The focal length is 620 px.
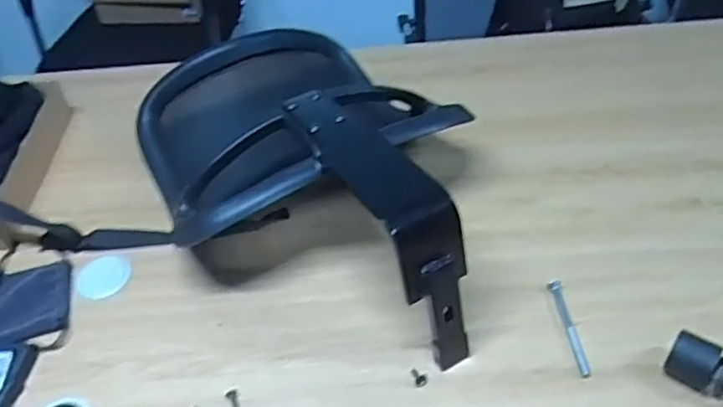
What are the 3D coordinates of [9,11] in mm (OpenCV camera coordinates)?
(-1243, -678, 2195)

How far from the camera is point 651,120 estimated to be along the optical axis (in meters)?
1.04

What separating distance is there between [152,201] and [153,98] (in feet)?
0.57

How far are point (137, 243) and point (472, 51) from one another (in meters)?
0.69

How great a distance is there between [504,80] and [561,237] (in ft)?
1.35

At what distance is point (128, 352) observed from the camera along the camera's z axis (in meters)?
0.73

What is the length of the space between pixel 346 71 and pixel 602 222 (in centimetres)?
48.5

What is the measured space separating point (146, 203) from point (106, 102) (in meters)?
0.23

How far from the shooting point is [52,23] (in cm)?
184.8

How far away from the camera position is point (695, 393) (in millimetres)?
652

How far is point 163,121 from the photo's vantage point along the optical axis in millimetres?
956

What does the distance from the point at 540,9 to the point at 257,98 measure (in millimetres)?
662

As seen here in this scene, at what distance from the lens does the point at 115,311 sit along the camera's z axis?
76.7 cm

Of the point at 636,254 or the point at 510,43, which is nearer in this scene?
the point at 636,254

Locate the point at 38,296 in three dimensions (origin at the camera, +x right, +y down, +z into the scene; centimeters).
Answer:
(-40.6, 11.7, 78.2)

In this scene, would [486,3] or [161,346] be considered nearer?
[161,346]

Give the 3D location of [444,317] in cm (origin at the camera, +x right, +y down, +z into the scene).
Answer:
(8.7, 11.9, 64.9)

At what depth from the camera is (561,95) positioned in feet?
3.61

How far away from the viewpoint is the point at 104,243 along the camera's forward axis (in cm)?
84.6

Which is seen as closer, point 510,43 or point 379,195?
point 379,195

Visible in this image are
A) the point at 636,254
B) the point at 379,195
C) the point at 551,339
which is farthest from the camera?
the point at 636,254

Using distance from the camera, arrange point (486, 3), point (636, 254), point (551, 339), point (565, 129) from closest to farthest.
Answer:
point (551, 339) < point (636, 254) < point (565, 129) < point (486, 3)

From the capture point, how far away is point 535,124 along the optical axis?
1100 mm
